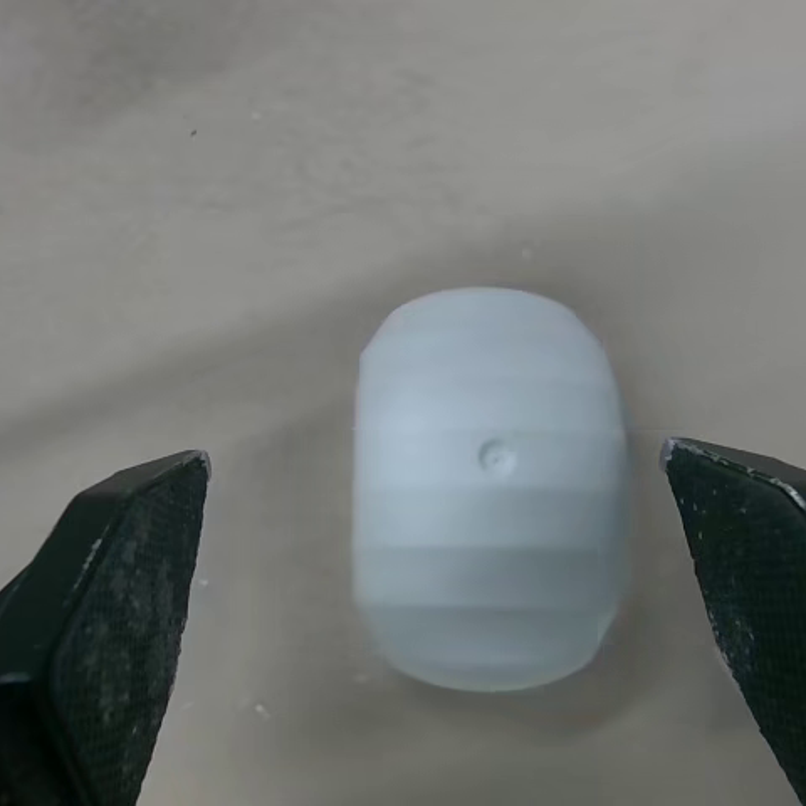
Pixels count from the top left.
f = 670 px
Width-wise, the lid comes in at 0.038 m.
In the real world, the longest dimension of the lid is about 0.060 m.
